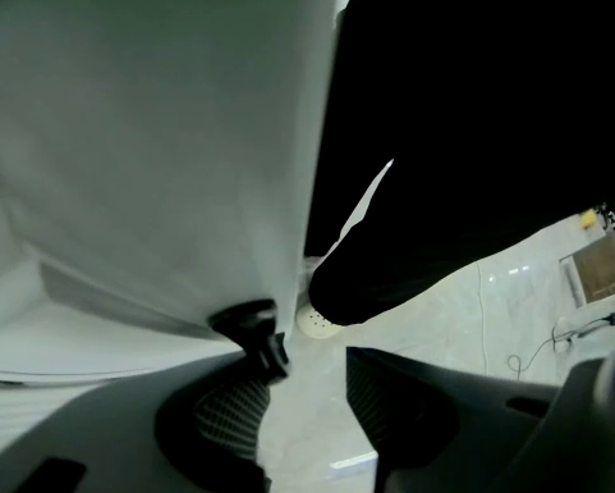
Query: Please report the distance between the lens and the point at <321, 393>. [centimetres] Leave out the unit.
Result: 48.8
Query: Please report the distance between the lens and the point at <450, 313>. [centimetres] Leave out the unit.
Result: 62.7
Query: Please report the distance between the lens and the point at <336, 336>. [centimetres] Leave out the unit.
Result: 56.9
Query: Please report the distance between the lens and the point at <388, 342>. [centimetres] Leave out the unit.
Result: 56.9
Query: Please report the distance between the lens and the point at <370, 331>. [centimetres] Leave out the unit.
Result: 58.2
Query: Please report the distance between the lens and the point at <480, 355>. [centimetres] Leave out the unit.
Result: 55.6
